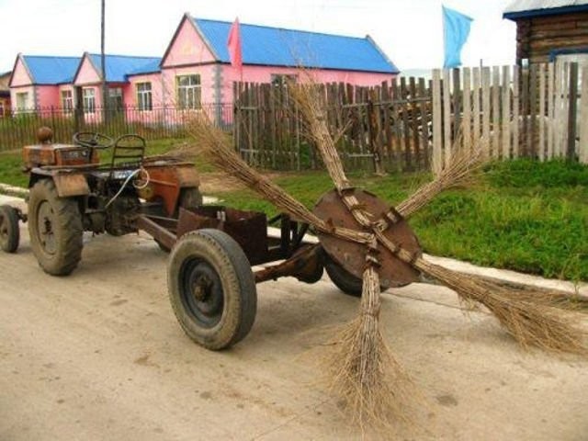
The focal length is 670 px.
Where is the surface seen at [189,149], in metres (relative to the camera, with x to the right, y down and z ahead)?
(-0.80, -0.55, 5.14)

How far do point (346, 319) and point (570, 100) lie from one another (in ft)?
20.7

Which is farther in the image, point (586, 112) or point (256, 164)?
point (256, 164)

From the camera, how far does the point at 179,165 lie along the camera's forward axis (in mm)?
6699

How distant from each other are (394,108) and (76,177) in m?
6.30

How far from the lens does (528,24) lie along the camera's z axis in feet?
47.6

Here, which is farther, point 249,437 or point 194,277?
point 194,277

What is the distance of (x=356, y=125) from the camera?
11750 mm

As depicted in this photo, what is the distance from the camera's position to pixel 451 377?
12.7 feet

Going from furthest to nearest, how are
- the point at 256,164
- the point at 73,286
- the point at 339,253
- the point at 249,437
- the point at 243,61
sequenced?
1. the point at 243,61
2. the point at 256,164
3. the point at 73,286
4. the point at 339,253
5. the point at 249,437

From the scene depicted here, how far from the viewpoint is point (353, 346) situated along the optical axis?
348 centimetres

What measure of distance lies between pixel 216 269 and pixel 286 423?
3.85 feet

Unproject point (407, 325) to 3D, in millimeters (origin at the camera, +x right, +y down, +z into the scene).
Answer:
(814, 754, 4793)

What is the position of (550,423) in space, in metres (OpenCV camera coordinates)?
(1.27, 1.01, 3.32)

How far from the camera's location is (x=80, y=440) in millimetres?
3264

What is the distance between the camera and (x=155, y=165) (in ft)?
21.9

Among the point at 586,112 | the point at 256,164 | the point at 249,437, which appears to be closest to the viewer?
the point at 249,437

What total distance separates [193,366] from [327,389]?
0.94 metres

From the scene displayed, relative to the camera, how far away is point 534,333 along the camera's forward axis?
13.8ft

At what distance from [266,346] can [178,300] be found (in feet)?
2.26

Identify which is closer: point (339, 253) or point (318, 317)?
point (339, 253)

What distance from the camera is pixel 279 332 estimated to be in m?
4.73

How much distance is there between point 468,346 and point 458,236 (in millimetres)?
2629
